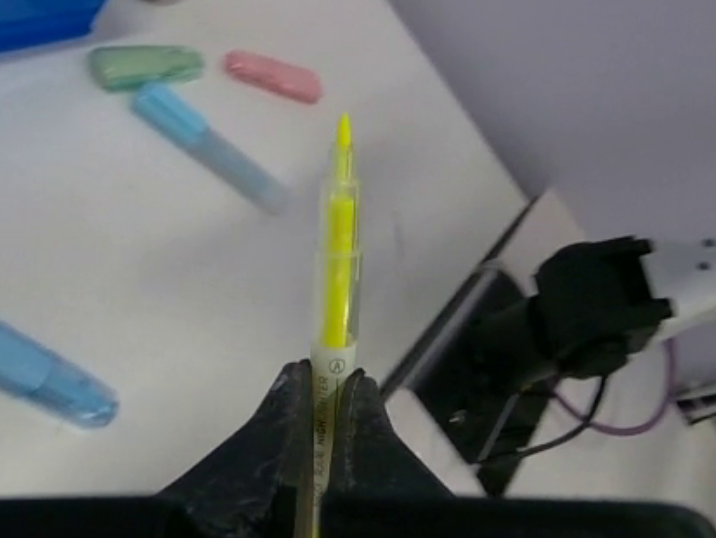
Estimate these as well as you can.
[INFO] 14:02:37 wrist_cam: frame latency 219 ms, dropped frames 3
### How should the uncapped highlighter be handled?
Hold it by the barrel and keep the exposed tip from touching anything you don't want marked.

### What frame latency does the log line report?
The log line reports a frame latency of 219 ms.

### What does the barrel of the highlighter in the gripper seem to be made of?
It seems to be made of plastic, part of it clear.

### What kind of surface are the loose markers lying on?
A smooth white tabletop

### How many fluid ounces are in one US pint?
16 fluid ounces

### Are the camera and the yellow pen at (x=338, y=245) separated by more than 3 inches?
yep

